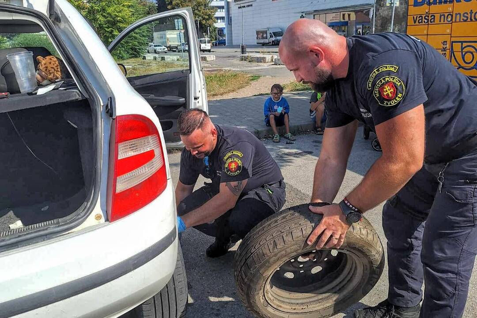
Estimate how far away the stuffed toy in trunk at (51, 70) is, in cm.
298.2
